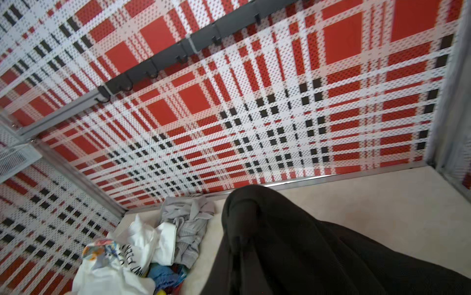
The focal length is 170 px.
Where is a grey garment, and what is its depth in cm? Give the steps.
Location: (189, 212)
Edge pixels: (161, 219), (203, 235)
Size in the image = sqrt((203 - 161)**2 + (235 - 219)**2) = 45 px
Actual size ~ 14.1 cm
Depth = focal length * actual size / size in the image = 170 * 14.1 / 45 = 53.3 cm
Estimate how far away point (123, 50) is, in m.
0.392
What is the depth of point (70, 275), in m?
0.620
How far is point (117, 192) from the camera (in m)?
0.757
